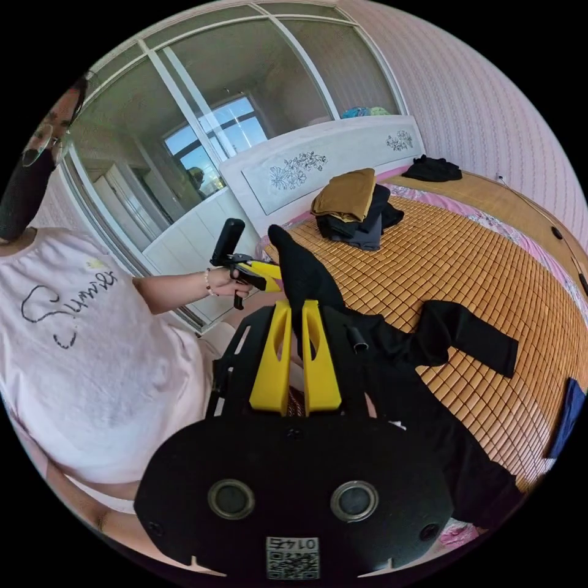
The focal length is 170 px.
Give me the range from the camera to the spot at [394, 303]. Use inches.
18.3

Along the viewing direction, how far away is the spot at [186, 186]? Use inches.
37.9

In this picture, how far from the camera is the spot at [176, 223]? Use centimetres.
106.4

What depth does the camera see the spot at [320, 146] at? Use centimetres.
94.3

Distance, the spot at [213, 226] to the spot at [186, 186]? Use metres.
0.389

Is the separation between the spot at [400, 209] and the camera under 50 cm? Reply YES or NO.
NO

